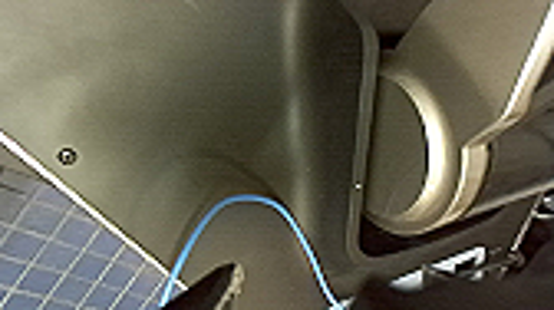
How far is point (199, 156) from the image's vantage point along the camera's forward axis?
0.195 metres

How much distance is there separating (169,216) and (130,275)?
0.440 m

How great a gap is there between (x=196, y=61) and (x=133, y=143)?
0.206 ft

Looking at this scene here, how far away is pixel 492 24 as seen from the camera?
5.23 inches

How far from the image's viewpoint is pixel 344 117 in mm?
196

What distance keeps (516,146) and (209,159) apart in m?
0.182

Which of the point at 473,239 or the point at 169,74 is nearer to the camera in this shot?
the point at 169,74

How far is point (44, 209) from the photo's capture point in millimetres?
454

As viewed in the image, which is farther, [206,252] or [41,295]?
[41,295]

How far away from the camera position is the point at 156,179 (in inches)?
7.35

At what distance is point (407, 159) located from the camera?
177 millimetres

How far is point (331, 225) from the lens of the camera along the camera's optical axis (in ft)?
0.748

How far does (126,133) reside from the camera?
17.5 cm

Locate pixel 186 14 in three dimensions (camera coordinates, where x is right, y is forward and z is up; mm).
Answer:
(-51, 175, 88)

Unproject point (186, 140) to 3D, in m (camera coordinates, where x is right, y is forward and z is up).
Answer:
(-0.055, 0.189, 0.015)

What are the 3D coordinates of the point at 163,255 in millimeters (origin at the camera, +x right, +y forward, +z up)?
(-73, 197, -62)

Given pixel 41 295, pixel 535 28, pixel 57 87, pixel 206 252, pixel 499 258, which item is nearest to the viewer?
pixel 535 28

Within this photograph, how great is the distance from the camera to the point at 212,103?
0.191 meters

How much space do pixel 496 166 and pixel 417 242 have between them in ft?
0.407

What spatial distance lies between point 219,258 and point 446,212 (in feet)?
0.496

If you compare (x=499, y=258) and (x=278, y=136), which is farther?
(x=499, y=258)

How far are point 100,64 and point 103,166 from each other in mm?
58

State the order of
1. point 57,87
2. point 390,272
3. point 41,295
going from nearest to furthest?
point 57,87 < point 390,272 < point 41,295
